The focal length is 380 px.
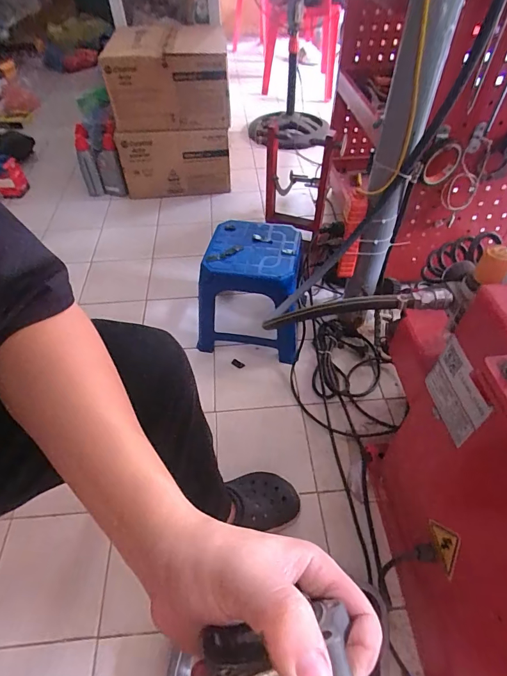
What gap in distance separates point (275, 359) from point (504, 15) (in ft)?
2.55

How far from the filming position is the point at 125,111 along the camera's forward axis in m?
1.36

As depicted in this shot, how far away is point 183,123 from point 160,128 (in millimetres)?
91

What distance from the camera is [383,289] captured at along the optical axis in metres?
0.99

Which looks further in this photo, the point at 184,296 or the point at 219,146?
the point at 219,146

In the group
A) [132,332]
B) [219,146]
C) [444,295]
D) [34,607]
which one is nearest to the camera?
[132,332]

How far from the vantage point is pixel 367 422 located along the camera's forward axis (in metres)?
0.88

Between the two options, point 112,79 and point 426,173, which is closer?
point 426,173

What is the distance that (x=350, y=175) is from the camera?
1646mm

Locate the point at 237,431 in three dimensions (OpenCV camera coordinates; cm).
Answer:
(-3.8, 21.7, 88.2)

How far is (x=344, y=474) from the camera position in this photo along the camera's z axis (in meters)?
0.81

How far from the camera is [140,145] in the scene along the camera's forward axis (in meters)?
1.44

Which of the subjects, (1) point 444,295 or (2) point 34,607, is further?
(2) point 34,607

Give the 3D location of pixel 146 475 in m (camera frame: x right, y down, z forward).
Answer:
(-0.061, 0.078, 0.218)

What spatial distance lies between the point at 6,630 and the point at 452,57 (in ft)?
4.24

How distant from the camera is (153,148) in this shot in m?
1.46

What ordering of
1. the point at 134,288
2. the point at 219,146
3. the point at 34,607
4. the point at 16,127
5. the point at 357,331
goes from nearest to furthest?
the point at 34,607 < the point at 357,331 < the point at 134,288 < the point at 219,146 < the point at 16,127

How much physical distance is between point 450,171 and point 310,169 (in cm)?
107.6

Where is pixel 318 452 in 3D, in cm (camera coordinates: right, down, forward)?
(14.3, 25.2, 84.3)

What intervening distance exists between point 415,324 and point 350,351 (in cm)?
42.4

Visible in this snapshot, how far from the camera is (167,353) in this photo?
0.40 m

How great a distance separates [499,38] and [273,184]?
26.56 inches

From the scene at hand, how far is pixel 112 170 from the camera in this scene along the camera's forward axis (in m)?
1.51
